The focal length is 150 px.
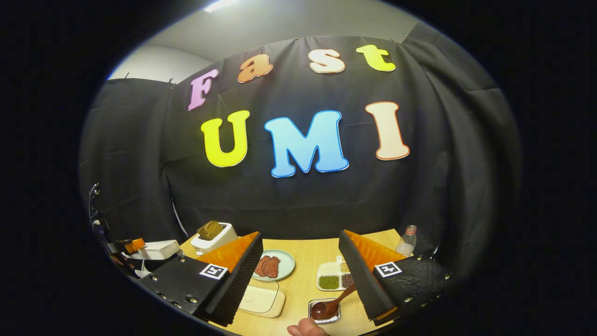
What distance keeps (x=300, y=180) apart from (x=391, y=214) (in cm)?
45.5

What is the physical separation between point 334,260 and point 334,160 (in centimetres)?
44.7

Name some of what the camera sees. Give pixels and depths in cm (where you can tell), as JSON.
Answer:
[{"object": "small steel holder", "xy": [336, 318]}, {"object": "wooden table", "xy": [303, 261], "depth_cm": 47.5}]

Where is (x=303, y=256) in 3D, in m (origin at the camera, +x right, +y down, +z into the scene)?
(0.017, 0.385, 0.506)

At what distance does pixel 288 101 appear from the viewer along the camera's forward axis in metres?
0.60

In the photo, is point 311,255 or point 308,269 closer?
point 308,269

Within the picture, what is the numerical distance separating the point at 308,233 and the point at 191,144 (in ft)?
2.70

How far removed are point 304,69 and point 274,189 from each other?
67.9cm

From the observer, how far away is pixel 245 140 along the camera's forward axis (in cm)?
64.2

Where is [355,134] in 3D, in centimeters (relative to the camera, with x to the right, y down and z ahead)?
(23.0, -16.9, 56.7)

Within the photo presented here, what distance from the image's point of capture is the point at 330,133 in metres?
0.59

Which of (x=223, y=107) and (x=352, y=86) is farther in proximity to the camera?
(x=223, y=107)

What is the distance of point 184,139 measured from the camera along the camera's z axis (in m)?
0.68

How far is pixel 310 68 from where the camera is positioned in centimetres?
57.3

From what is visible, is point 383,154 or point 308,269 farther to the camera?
point 383,154

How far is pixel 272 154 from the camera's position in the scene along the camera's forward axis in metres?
0.63

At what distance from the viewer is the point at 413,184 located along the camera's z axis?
52.4 cm

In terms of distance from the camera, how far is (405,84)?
48.5cm
